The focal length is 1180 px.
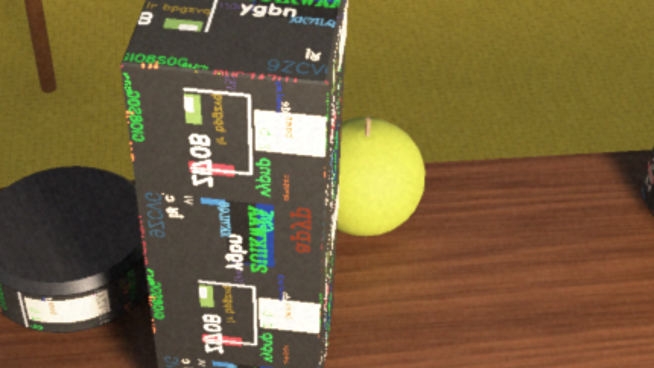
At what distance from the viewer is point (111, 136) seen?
198.3 cm

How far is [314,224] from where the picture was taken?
1.431ft

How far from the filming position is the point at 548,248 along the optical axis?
60.5 cm

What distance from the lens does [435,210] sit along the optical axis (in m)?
0.623

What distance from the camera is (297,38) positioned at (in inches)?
15.96

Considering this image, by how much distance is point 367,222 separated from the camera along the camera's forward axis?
57.9cm

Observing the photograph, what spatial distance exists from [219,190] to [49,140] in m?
1.600

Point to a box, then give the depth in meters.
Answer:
(239, 175), 0.423 meters

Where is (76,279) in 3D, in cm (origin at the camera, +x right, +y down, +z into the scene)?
(-11.3, 4.3, 53.6)

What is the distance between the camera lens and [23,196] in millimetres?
573

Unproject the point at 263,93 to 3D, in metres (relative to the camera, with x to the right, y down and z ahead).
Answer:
(-0.021, -0.030, 0.395)

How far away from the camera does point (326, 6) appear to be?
41.9 centimetres
